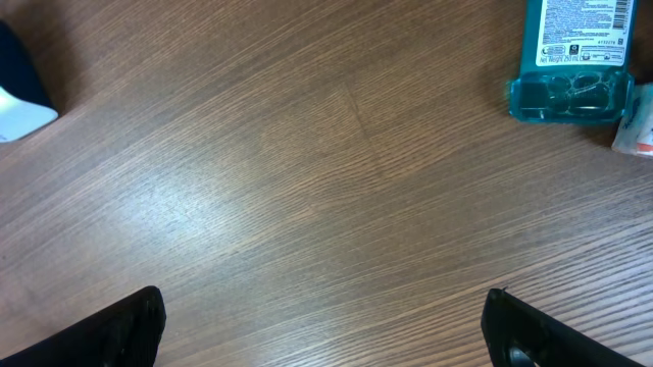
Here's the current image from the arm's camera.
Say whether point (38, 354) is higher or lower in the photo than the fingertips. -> Lower
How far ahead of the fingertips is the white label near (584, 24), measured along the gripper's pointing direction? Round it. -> 19 cm
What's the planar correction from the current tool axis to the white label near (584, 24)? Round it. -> Right by 18 cm and up by 8 cm
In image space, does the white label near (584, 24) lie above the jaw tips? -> Yes
